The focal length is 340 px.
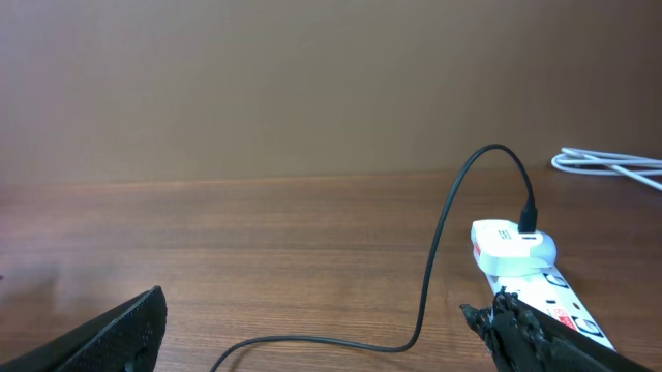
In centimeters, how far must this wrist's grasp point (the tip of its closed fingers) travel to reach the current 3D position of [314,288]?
28.2

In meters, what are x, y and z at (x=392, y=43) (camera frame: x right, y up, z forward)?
(0.103, 0.225, 0.533)

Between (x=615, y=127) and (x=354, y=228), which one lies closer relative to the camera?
(x=354, y=228)

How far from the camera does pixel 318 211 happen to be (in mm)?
519

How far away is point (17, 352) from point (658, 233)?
2.332ft

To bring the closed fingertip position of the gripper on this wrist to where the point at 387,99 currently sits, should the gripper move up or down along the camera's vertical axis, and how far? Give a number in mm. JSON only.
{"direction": "up", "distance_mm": 181}

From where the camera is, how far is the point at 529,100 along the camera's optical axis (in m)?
0.552

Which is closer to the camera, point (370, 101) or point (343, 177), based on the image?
point (370, 101)

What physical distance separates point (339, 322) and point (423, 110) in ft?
1.298

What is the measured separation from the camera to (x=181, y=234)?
1.621 ft

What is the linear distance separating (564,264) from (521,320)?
0.365 meters

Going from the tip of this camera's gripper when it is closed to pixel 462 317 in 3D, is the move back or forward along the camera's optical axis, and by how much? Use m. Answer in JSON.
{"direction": "forward", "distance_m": 0.218}

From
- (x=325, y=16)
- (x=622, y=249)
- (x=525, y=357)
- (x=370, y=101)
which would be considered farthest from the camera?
(x=370, y=101)

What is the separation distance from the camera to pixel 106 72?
1.976 ft

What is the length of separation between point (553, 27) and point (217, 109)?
562 mm

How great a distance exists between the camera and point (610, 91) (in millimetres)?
533

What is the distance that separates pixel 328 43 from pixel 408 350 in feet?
1.497

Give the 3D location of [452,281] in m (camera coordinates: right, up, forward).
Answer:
(0.133, -0.103, 0.357)

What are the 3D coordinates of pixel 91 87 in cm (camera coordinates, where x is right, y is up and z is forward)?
(-43.9, 18.2, 61.7)

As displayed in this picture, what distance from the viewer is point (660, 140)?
0.558 meters

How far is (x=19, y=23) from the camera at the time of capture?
579 millimetres

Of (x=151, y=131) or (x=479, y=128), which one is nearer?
(x=479, y=128)

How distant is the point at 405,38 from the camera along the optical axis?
0.528 metres

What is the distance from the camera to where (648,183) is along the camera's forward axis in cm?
48.9

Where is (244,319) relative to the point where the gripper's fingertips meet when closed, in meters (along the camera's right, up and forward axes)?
(-0.083, -0.100, 0.239)

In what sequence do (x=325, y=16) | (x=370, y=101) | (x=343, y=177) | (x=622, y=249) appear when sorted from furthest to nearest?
(x=343, y=177) > (x=370, y=101) > (x=325, y=16) > (x=622, y=249)

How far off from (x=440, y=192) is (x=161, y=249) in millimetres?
422
